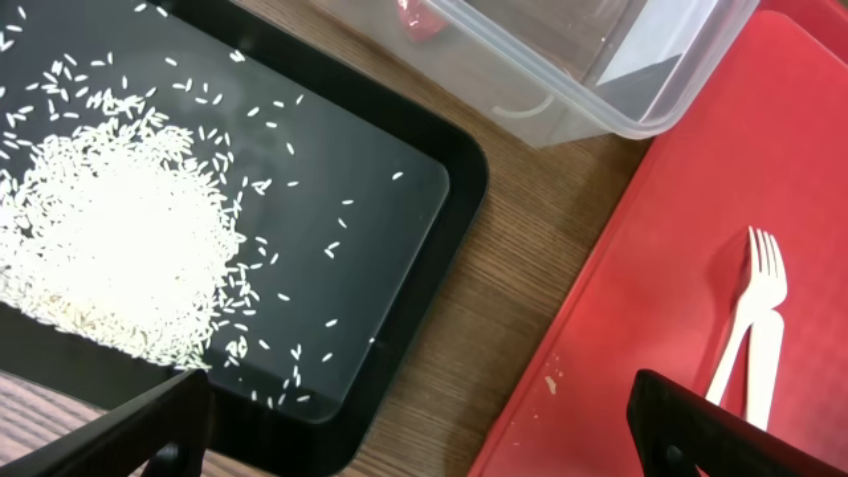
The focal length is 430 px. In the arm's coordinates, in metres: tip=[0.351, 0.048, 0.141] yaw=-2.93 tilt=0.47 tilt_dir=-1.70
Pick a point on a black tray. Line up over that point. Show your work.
Black tray: at (296, 441)
Going straight down, the gripper lands at: (379, 294)
Offset right in the picture: about -0.045 m
Offset up in the picture: about -0.076 m
Picture right, in the arm's axes = (cos(yaw), sin(yaw)) = (cos(-2.93), sin(-2.93)) = (-0.978, -0.210)
Picture up, in the arm's axes = (-sin(yaw), cos(yaw)) = (0.210, -0.978)
Move = offset right * picture right + offset up * picture up = -0.045 * (-0.978, -0.210) + (-0.076) * (0.210, -0.978) = (0.028, 0.084) m
New position = tip + move = (0.351, 0.048) + (0.028, 0.084) = (0.379, 0.132) m
Length of the move = sqrt(0.028^2 + 0.084^2) = 0.089 m
Lined up before the move (within 0.02 m)? 0.089 >= 0.02, so no
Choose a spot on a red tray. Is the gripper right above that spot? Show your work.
Red tray: at (746, 167)
Going straight down, the gripper lands at: (379, 294)
Offset right in the picture: about 0.239 m
Offset up in the picture: about 0.080 m
Picture right, in the arm's axes = (cos(yaw), sin(yaw)) = (cos(-2.93), sin(-2.93)) = (-0.978, -0.210)
Picture up, in the arm's axes = (-sin(yaw), cos(yaw)) = (0.210, -0.978)
Move = offset right * picture right + offset up * picture up = 0.239 * (-0.978, -0.210) + 0.080 * (0.210, -0.978) = (-0.217, -0.128) m
New position = tip + move = (0.351, 0.048) + (-0.217, -0.128) = (0.134, -0.080) m
Length of the move = sqrt((-0.217)^2 + (-0.128)^2) = 0.252 m
Lined up (within 0.02 m)? 0.252 >= 0.02, so no
